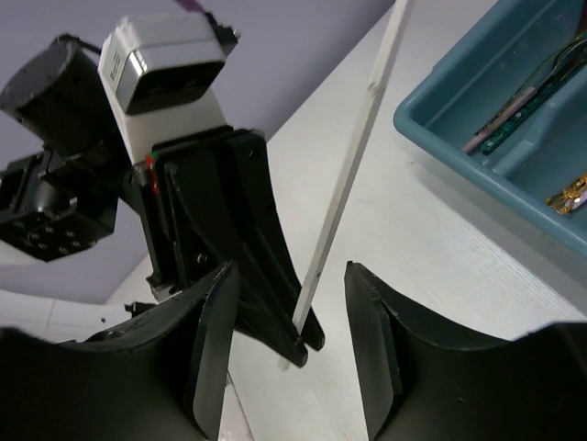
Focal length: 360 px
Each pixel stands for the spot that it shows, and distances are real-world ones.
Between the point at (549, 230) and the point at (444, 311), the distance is 15.1 cm.
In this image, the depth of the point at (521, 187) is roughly 38.2 cm.
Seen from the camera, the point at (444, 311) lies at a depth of 40.8 cm.
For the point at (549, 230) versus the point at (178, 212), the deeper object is the point at (549, 230).
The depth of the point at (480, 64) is 43.6 cm.
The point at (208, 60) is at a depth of 15.3 cm.
